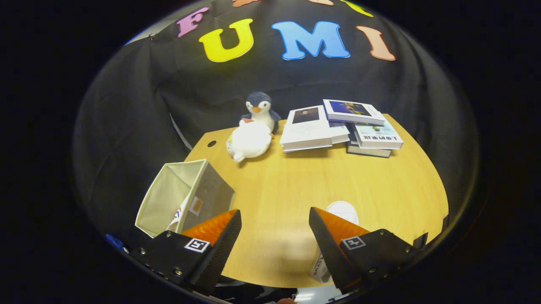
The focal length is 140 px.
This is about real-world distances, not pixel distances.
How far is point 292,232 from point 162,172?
0.42 meters

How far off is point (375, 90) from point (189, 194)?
3.062ft

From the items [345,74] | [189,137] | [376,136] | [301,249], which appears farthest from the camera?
[189,137]

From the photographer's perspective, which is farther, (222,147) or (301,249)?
(222,147)

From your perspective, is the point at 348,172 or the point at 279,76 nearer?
the point at 348,172

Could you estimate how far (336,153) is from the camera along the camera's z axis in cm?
44.3

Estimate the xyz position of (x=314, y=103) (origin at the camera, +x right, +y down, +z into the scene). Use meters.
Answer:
(0.219, -0.337, 0.684)

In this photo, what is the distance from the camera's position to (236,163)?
53.1 centimetres

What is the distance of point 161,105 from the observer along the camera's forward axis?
2.317 ft

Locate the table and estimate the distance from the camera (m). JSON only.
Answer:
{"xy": [296, 186], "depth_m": 0.392}

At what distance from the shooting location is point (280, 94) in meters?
0.67

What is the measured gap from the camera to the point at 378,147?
0.36 m

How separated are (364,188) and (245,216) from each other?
0.35 meters

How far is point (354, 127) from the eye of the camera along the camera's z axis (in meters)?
0.45

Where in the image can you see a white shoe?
[179,213]

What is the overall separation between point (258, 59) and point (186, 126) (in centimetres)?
76.0

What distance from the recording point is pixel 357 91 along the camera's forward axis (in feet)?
1.85

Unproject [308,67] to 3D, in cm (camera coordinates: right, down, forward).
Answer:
(17.0, -51.0, 52.9)

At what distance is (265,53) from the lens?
1.639ft
